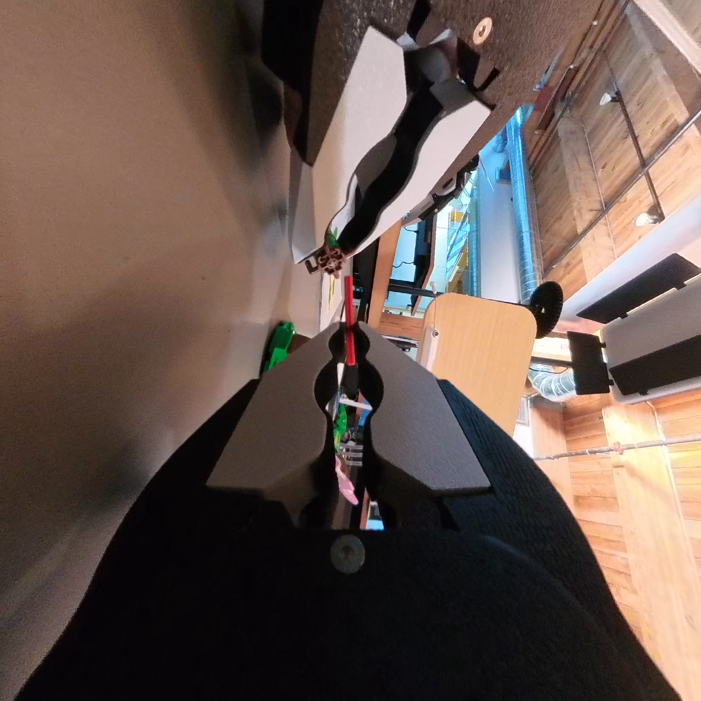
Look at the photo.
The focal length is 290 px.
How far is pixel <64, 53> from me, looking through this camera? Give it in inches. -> The camera is 1.9 inches from pixel <64, 53>.
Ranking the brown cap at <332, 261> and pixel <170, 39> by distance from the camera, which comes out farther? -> The brown cap at <332, 261>, it's more distant.
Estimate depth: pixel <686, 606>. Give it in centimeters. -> Depth: 212.1 centimeters.
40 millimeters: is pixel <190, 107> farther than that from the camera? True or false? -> true
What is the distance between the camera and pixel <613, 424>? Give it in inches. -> Close to 106.7 inches.
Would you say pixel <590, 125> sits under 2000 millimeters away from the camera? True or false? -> false
